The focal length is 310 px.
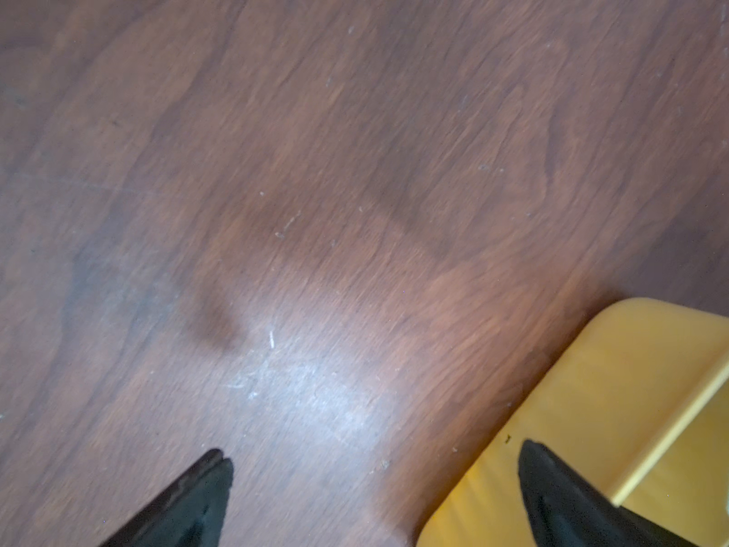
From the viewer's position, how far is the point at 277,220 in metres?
0.11

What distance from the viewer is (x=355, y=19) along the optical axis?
0.10 m

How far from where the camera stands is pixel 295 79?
0.10 m

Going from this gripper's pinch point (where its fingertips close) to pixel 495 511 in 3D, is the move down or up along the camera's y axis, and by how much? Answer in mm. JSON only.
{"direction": "down", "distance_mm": 63}

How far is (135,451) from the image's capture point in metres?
0.12

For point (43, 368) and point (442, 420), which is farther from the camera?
point (442, 420)

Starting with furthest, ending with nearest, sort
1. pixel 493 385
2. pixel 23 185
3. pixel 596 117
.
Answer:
pixel 493 385, pixel 596 117, pixel 23 185

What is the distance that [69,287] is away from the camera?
0.10 m

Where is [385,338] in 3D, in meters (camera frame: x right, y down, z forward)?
(0.010, 0.028, 0.141)

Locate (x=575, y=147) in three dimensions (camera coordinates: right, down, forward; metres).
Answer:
(0.100, -0.056, 0.140)

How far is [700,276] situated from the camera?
7.68 inches

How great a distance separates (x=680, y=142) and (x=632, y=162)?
0.03m

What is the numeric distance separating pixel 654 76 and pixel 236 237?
0.20 meters

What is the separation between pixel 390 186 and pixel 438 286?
49 mm

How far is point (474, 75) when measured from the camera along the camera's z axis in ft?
0.39

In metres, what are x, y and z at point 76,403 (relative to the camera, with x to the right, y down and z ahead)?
(-0.102, 0.043, 0.114)

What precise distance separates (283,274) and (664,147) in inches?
8.02

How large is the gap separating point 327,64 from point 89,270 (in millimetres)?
100

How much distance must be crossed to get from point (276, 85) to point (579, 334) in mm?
197

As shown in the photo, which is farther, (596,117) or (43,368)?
(596,117)

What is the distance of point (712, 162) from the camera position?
0.17 metres

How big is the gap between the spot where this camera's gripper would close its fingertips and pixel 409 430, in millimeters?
74

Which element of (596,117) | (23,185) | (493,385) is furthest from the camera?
(493,385)

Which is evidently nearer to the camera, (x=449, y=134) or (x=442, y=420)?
(x=449, y=134)

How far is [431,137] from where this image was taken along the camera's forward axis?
4.73 inches

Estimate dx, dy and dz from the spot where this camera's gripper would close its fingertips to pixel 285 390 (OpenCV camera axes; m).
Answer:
(-0.039, -0.003, 0.040)

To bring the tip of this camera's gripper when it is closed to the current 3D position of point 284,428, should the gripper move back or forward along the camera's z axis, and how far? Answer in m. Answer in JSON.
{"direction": "forward", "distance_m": 0.046}
